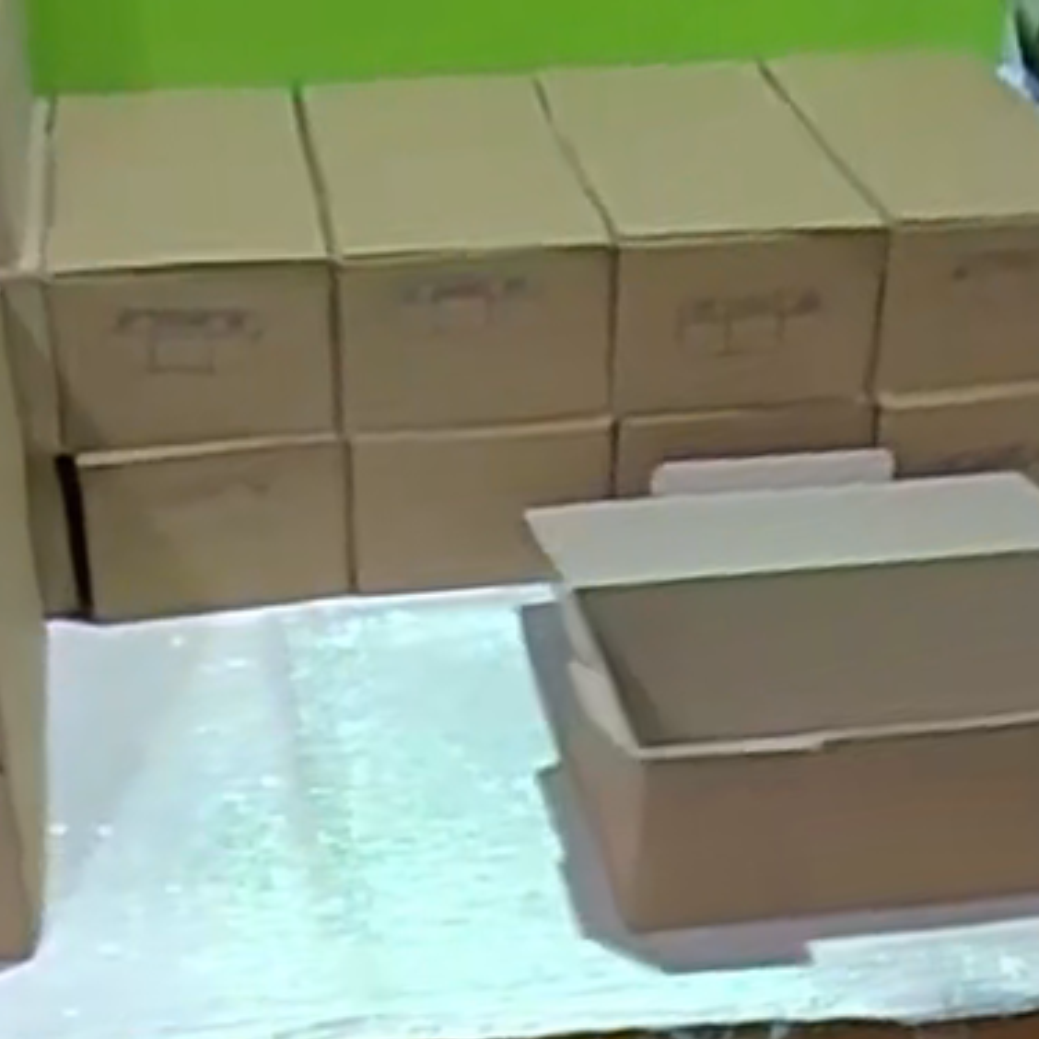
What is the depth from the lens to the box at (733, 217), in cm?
116.3
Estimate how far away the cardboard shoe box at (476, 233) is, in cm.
115.7
